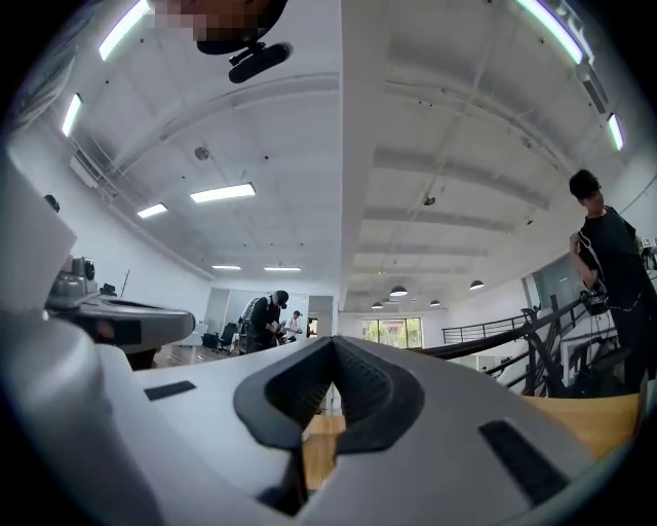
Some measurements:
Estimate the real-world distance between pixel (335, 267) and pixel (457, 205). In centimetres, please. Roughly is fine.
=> 468 centimetres.
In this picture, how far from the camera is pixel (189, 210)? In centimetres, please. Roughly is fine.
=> 357 centimetres.
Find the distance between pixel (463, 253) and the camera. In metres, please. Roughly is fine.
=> 4.73 metres.
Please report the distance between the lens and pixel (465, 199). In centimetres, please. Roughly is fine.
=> 288 centimetres.
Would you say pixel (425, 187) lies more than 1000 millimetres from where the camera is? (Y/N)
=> Y.
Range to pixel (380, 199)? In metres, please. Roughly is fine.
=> 3.29 metres.
